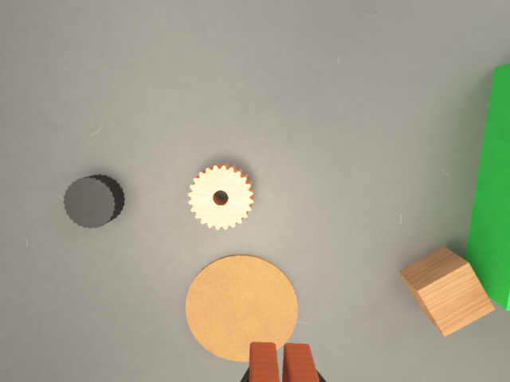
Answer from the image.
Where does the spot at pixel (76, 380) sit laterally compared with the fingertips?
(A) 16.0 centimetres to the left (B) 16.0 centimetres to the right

(A) 16.0 centimetres to the left

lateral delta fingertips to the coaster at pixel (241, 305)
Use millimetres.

17 millimetres to the left.

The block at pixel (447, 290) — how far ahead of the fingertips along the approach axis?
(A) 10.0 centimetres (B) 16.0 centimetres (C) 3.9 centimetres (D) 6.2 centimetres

(B) 16.0 centimetres

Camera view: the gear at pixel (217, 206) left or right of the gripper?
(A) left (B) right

(A) left

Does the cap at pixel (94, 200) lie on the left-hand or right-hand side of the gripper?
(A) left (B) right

(A) left

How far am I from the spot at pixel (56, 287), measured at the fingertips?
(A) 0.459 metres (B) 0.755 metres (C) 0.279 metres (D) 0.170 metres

(C) 0.279 metres

